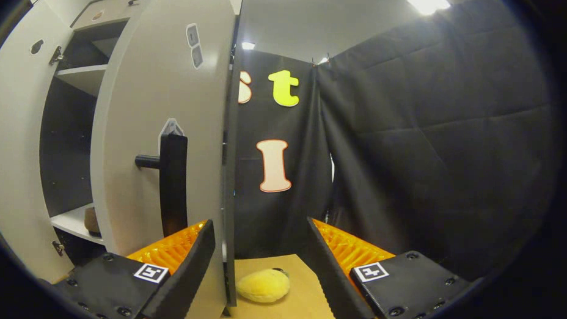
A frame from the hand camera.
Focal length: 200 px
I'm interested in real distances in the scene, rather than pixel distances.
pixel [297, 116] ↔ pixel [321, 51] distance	26.4 inches
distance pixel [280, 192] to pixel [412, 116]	30.6 inches
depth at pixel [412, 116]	25.9 inches
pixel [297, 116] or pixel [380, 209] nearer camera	pixel [380, 209]
